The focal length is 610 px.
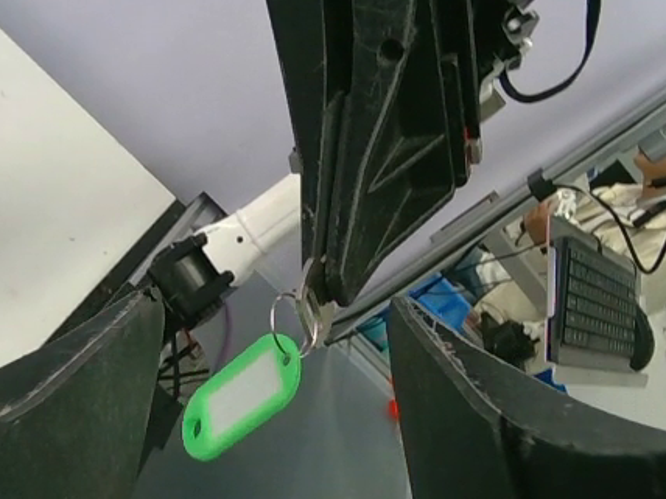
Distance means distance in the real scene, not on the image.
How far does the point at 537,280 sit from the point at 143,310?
2.729ft

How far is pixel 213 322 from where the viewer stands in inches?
31.14

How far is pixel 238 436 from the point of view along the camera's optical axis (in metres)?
0.165

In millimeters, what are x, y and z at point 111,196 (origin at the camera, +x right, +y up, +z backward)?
(-287, 69, -773)

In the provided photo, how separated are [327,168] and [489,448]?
0.429 feet

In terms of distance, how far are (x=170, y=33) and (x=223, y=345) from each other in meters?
0.420

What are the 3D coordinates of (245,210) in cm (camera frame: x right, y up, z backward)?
(-8.8, 3.9, -60.4)

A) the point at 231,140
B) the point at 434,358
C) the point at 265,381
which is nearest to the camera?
the point at 434,358

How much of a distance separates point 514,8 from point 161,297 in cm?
44.5

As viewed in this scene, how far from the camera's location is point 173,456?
623 mm

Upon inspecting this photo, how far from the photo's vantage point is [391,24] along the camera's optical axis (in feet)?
0.628

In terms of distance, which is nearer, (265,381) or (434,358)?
(434,358)

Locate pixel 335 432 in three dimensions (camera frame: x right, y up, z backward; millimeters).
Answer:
(2, -253, -853)

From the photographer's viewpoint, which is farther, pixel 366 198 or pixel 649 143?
pixel 649 143

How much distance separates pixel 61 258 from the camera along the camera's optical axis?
0.654 m

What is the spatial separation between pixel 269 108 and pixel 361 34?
2.190 feet

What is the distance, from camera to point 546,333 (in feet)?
2.270

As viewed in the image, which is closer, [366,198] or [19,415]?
[19,415]

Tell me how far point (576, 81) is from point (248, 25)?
0.415 metres

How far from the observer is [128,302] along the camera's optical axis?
131 mm

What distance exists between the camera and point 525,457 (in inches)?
2.44

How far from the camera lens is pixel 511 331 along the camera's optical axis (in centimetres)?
154.1

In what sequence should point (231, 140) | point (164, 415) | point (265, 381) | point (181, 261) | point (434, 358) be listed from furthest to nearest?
point (231, 140)
point (164, 415)
point (181, 261)
point (265, 381)
point (434, 358)
